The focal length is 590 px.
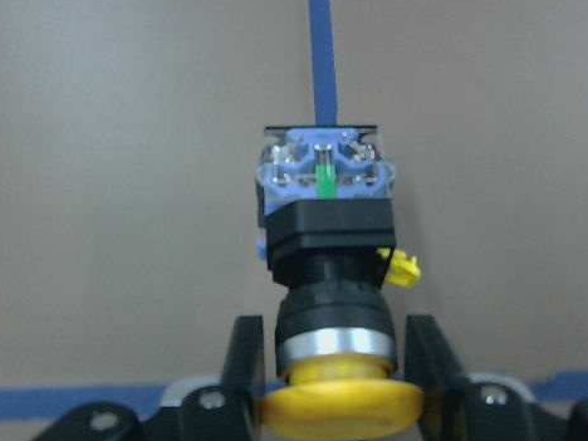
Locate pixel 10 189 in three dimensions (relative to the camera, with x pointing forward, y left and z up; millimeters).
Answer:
(220, 106, 12)

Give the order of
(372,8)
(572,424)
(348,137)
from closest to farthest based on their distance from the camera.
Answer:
(572,424) → (348,137) → (372,8)

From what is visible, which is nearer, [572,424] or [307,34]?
[572,424]

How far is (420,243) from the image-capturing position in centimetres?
21.3

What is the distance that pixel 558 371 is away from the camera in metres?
0.200

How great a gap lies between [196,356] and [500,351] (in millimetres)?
104

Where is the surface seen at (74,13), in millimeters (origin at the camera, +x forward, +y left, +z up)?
(250, 94, 89)

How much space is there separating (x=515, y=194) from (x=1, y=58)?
0.213 meters

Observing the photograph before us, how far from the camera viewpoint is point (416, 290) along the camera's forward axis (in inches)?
8.17

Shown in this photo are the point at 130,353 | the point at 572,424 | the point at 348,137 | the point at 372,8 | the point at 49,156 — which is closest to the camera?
the point at 572,424

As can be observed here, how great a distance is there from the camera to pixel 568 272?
8.34 inches

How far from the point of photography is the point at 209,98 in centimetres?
23.4

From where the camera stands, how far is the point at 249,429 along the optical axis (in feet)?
0.337

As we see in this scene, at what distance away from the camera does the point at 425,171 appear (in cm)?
22.2

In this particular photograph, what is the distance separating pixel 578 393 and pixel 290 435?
0.369 feet

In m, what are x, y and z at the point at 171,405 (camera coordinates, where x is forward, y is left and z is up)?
(0.117, 0.024, -0.037)

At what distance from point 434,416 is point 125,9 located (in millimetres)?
207

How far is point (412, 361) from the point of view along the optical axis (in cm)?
15.1

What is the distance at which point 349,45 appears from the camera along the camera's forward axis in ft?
0.791

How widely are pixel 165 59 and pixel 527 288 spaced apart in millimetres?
166

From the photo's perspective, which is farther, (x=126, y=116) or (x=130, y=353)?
(x=126, y=116)

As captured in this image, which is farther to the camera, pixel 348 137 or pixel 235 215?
pixel 235 215

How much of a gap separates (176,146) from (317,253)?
0.329 feet
